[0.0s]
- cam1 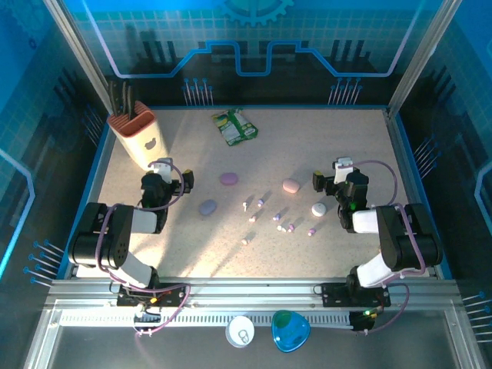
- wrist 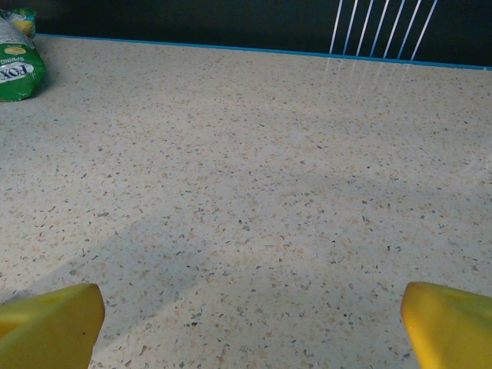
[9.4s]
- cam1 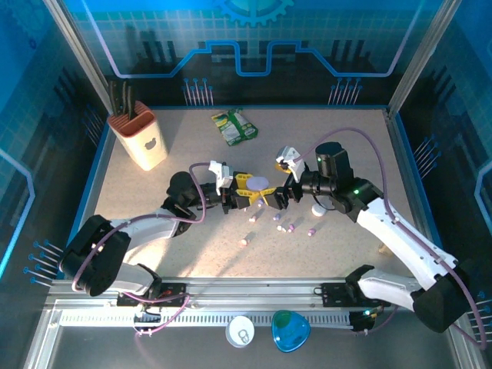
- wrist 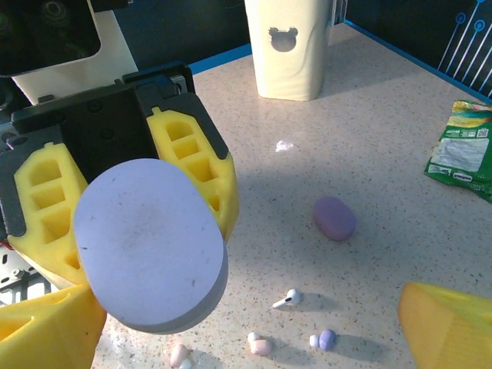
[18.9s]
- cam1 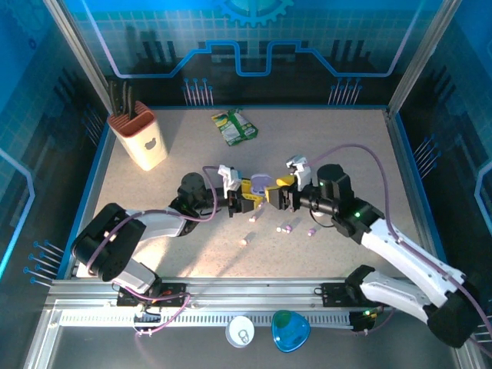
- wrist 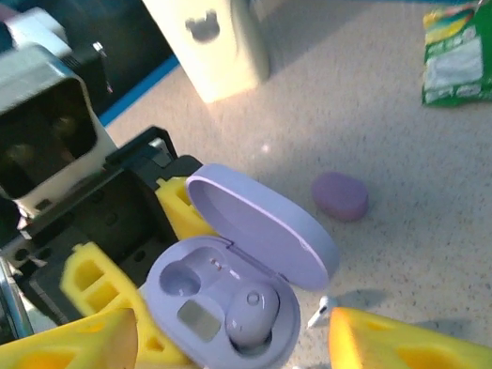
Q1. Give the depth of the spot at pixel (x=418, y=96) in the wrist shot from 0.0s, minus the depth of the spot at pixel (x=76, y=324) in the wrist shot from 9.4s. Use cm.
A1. 24.7 centimeters

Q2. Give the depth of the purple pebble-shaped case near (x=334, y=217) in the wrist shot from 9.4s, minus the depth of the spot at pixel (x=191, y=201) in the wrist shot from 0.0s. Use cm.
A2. 15.3 centimeters

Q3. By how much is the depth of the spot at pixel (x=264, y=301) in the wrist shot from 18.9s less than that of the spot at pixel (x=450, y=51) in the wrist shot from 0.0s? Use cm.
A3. 28.0 centimeters

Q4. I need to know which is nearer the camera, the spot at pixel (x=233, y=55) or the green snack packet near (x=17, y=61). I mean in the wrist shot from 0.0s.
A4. the green snack packet near (x=17, y=61)

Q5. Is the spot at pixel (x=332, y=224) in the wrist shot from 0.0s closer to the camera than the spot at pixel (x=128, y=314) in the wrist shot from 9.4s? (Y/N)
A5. N

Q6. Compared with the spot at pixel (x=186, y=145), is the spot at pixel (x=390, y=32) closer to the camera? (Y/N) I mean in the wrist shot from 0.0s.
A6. N

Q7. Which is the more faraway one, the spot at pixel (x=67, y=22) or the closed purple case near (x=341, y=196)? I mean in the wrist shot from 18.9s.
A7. the spot at pixel (x=67, y=22)

